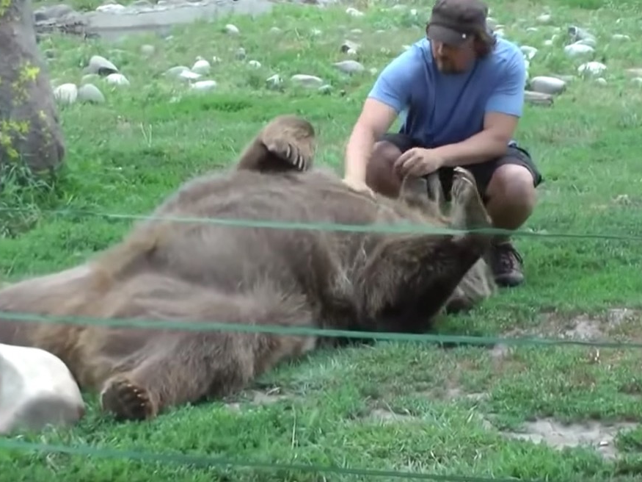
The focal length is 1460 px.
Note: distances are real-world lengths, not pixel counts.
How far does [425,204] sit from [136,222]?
1.12 m

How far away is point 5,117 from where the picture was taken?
271 inches

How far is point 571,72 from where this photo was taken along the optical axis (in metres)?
12.0

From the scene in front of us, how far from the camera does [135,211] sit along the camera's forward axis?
7024 mm

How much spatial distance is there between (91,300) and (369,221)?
42.3 inches

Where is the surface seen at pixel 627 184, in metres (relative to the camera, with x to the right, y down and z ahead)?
(1.68, -0.31, 8.02)

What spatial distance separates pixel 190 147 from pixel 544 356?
4026 millimetres

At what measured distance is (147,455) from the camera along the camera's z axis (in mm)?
3617

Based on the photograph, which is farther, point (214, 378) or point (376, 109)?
point (376, 109)

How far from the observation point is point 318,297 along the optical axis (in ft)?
16.5

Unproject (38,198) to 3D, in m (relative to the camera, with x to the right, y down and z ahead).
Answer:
(-1.34, -0.20, 6.95)

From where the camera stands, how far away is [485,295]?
5.77 metres

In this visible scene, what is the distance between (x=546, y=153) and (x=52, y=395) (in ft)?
17.3

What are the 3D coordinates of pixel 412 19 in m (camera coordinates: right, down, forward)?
(0.92, -2.22, 14.72)

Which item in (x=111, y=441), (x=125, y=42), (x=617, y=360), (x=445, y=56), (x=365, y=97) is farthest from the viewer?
(x=125, y=42)

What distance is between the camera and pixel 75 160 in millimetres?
7834

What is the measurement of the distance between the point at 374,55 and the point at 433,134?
6.27 m

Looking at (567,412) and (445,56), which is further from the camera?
(445,56)

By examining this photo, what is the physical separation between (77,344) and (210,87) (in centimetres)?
653

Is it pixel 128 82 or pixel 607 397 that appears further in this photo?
pixel 128 82

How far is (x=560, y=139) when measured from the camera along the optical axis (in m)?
9.37

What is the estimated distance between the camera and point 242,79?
37.3 ft

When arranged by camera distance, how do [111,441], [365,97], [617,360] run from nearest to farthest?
[111,441] → [617,360] → [365,97]
